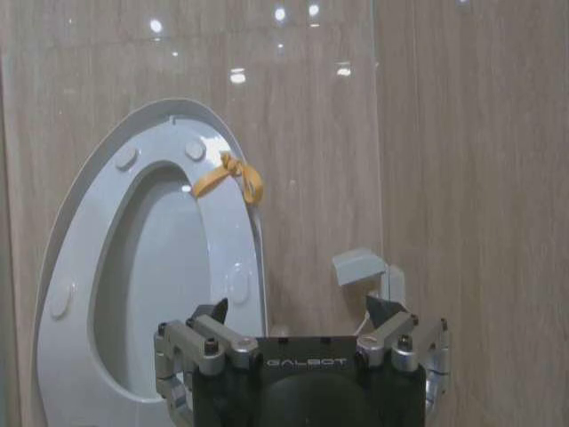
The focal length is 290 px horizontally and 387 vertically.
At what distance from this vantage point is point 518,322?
1.083 ft

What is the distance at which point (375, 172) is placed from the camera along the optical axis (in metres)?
0.788

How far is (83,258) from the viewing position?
1.521 ft

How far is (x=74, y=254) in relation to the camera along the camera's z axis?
464 millimetres

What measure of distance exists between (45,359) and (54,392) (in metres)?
0.041

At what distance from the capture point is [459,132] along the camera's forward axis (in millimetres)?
430

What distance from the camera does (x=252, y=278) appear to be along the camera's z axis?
438 millimetres

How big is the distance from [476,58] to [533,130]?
12.4 cm

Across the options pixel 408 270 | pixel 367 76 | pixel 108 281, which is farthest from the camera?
pixel 367 76

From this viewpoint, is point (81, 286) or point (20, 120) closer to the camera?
point (81, 286)

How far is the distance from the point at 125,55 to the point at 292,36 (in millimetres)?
459

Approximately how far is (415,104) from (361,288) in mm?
393

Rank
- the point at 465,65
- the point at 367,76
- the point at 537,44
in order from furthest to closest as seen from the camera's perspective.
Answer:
1. the point at 367,76
2. the point at 465,65
3. the point at 537,44

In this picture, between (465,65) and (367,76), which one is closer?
(465,65)

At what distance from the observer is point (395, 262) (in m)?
0.704

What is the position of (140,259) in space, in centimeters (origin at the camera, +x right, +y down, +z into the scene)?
(-26.0, 5.7, 51.5)

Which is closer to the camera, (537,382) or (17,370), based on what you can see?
(537,382)

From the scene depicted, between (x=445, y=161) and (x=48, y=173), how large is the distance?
0.981 m

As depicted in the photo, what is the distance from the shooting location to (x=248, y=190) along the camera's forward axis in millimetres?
451

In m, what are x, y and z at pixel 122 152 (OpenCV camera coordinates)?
(-0.287, -0.084, 0.507)

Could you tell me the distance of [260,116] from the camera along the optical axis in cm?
78.9

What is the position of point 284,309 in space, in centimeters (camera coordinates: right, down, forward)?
(-0.3, 19.0, 79.8)

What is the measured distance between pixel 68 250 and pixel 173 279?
16.5cm
